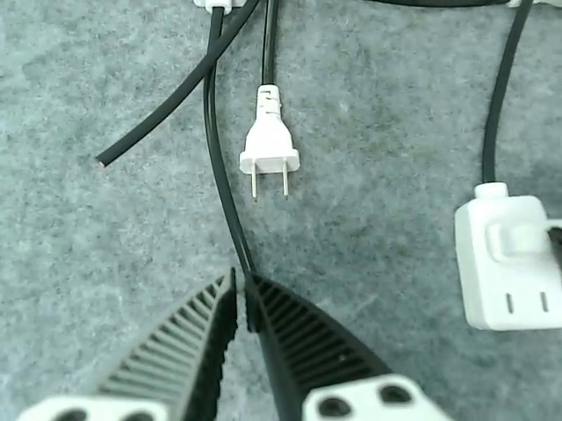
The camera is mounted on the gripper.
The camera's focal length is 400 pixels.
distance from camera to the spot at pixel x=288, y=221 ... 15 centimetres
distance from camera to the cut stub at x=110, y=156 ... 15 centimetres
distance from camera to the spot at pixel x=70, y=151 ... 16 centimetres
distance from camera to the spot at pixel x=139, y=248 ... 15 centimetres
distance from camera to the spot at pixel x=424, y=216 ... 15 centimetres
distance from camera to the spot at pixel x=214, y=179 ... 16 centimetres
